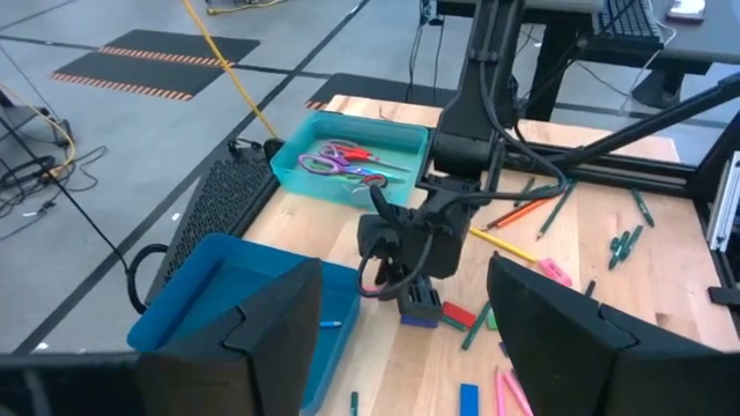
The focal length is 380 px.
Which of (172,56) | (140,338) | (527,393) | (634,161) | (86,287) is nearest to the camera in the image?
(527,393)

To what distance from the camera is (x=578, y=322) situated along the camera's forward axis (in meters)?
0.067

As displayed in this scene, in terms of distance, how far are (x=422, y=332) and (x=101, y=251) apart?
6.112 ft

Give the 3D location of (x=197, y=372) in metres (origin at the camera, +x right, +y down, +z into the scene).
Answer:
(-0.021, 0.019, 0.044)

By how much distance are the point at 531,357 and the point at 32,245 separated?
2435mm

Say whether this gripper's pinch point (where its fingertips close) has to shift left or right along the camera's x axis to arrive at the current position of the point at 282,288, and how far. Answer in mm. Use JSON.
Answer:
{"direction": "left", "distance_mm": 30}

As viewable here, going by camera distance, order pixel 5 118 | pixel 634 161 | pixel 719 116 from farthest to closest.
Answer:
1. pixel 5 118
2. pixel 719 116
3. pixel 634 161

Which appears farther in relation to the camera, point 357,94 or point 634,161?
point 357,94

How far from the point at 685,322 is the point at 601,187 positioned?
0.266 m

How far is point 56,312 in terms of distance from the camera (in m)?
1.541

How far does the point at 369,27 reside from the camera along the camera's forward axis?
355.2 centimetres

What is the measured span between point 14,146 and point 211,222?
92.67 inches

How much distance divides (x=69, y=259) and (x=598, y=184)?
2.141 m

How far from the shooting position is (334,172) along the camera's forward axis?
72.0cm

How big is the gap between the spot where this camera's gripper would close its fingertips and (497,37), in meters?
0.348

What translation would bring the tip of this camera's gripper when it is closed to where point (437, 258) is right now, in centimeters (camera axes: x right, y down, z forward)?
(5.4, 2.8, 26.4)

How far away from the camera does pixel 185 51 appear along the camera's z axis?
11.068ft

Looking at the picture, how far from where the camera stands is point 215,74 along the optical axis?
9.928 feet

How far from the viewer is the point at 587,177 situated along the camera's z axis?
686mm

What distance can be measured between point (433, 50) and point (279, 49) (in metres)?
1.358

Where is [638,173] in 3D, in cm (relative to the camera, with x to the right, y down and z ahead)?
(49.3, -7.0, 68.6)

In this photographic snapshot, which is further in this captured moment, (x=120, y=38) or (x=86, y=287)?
(x=120, y=38)

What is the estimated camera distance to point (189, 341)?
61 millimetres

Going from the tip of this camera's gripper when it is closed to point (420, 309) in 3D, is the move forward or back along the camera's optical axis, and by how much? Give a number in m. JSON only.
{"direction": "forward", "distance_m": 0.332}

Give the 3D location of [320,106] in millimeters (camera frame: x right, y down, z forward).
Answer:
(-366, -736, 2627)

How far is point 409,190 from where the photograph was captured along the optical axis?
66.9cm

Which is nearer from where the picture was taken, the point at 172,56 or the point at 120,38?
the point at 172,56
